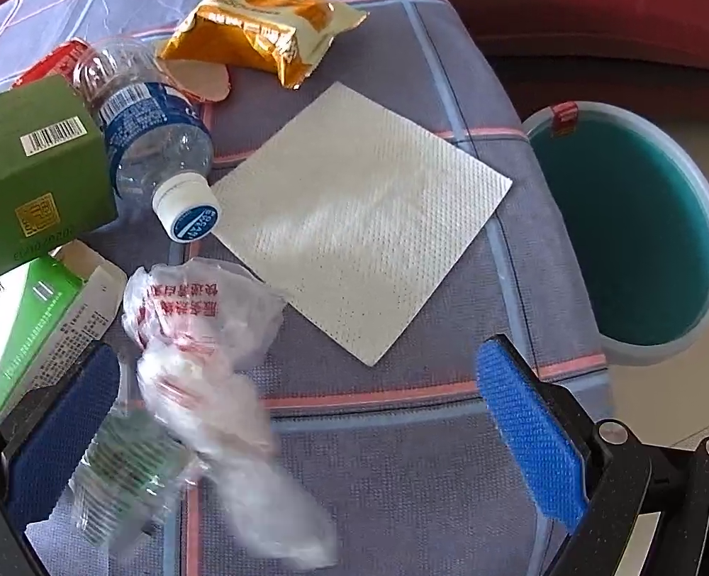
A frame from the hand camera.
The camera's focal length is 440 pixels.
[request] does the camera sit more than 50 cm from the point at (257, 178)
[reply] No
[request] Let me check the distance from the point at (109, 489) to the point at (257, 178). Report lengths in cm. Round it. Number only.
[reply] 19
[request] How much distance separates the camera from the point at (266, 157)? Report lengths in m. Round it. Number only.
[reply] 0.25
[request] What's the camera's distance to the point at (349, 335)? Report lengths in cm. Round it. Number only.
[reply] 21
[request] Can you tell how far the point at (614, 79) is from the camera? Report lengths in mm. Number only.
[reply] 602
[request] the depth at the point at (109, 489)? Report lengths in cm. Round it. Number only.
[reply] 17
